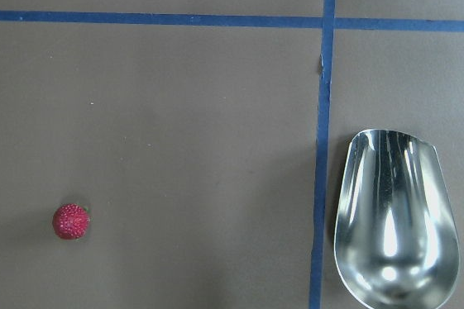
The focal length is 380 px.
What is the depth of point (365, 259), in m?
0.329
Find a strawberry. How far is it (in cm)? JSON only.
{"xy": [71, 219], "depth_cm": 33.7}
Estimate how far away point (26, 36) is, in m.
0.365
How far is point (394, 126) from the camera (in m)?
0.339
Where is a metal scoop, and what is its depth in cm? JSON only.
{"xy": [396, 254], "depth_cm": 32.5}
